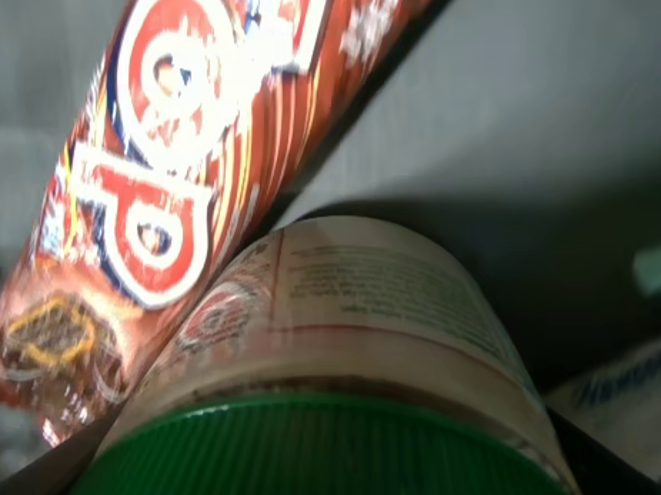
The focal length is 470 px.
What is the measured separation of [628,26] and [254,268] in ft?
0.26

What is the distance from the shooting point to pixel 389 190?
0.10 meters

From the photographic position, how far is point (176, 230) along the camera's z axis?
9.1 cm

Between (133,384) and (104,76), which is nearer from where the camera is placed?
(104,76)

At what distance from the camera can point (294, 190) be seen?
0.10 m

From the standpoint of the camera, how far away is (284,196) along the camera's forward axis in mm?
104

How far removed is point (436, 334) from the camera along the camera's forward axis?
6.9 cm

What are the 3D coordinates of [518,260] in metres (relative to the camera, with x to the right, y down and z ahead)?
(0.041, 0.003, 0.101)

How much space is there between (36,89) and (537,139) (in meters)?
0.11

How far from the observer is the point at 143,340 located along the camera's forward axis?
0.10 m

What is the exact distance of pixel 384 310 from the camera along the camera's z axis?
70 millimetres

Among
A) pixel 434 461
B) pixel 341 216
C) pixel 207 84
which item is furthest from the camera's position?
pixel 341 216

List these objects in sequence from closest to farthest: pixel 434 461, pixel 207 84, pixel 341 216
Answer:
pixel 434 461 → pixel 207 84 → pixel 341 216

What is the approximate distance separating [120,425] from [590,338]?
9.7cm

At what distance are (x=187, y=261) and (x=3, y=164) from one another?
6.2 centimetres

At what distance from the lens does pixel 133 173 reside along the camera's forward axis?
0.289 ft

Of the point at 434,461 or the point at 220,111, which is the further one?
the point at 220,111

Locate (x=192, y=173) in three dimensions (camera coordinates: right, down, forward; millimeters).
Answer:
(-26, -14, 86)

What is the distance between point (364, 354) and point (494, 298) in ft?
0.18

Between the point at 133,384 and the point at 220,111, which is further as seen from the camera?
the point at 133,384

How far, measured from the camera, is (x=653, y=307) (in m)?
0.10

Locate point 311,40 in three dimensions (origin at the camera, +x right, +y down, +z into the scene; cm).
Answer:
(-0.3, -3.3, 7.5)

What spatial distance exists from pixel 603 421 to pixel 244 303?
76mm
